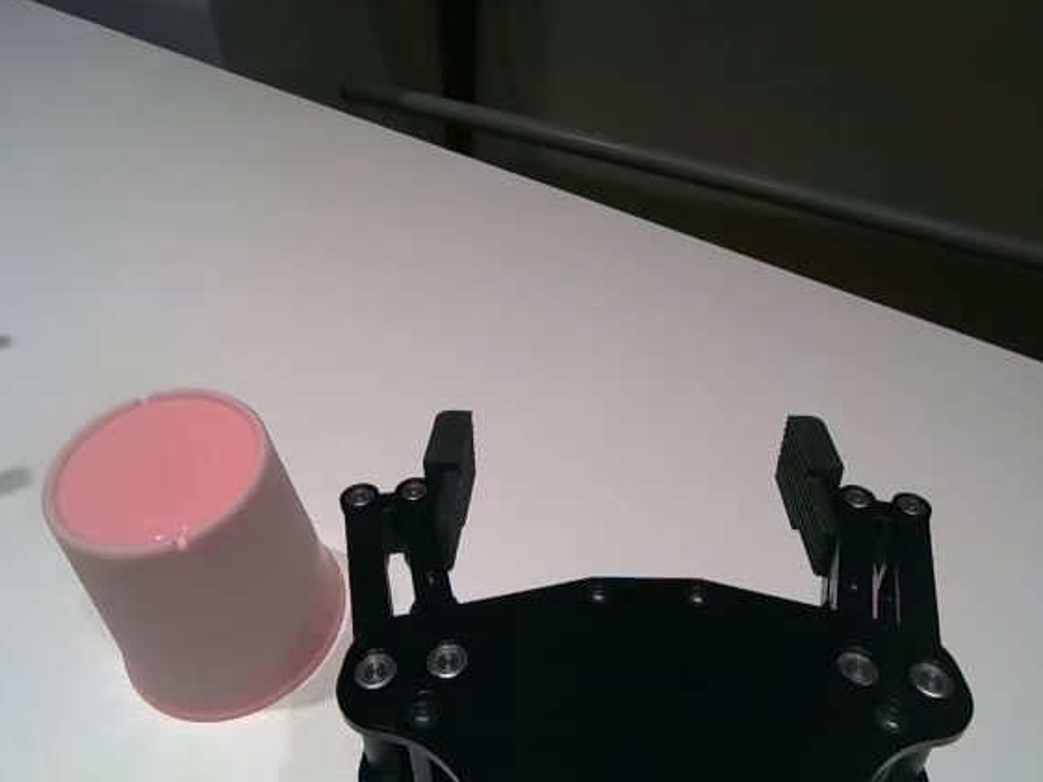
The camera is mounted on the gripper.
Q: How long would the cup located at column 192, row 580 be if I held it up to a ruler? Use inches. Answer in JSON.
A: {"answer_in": 4.0}
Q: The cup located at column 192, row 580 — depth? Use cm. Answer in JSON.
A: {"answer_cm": 17.6}
